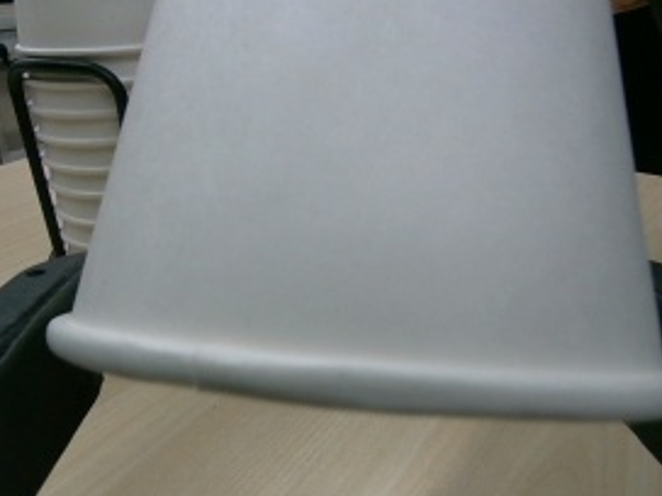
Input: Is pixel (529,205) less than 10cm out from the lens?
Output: Yep
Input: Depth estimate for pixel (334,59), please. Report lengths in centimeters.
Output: Approx. 6.0cm
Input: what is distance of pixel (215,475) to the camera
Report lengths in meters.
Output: Approx. 0.195m
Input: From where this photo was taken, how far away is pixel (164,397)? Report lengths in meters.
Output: Approx. 0.229m
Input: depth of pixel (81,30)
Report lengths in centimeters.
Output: Approx. 23.3cm
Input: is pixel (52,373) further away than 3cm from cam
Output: Yep
